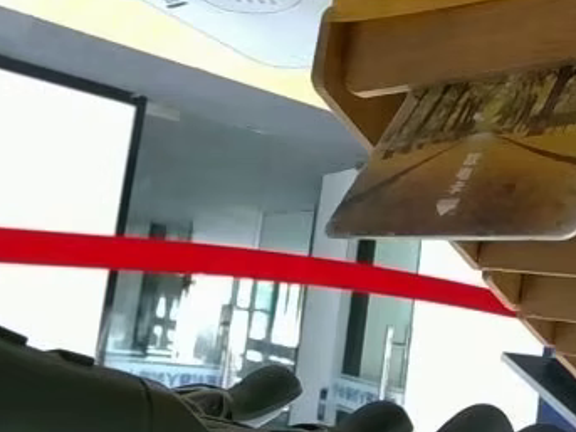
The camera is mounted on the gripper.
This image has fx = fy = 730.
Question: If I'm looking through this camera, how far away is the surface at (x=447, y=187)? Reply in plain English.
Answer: 4.7 inches from the camera.

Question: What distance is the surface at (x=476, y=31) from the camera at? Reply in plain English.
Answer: I'd estimate 5.4 inches.

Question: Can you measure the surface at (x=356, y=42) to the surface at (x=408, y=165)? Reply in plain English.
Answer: Around 1.6 inches, point to point.

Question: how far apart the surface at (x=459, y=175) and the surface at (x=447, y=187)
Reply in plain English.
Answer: roughly 0.1 inches

